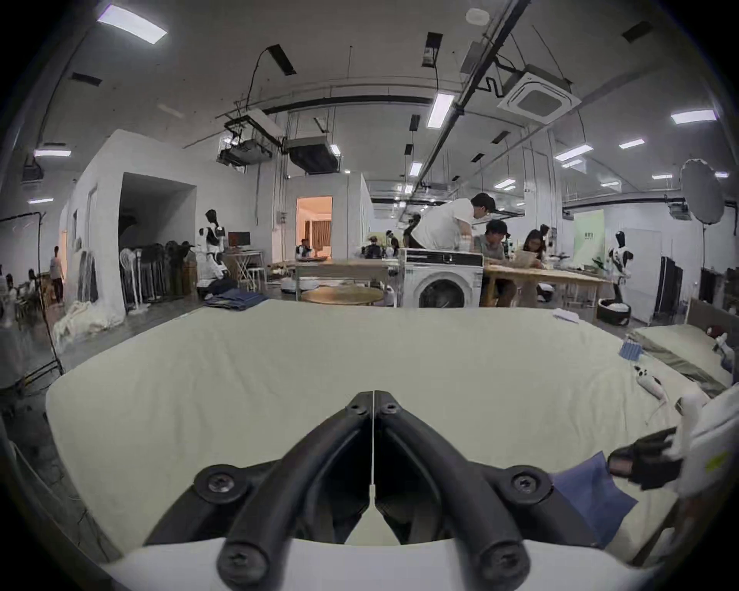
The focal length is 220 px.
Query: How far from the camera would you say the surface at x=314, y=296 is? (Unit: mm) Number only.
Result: 1869
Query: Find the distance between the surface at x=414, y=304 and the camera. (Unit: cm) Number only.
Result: 155.8
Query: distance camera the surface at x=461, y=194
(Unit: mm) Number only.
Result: 7934
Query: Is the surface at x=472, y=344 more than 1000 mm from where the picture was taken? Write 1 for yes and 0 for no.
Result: 0
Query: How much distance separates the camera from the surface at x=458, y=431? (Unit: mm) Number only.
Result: 294
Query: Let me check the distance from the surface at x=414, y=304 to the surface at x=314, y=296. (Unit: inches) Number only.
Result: 34.0
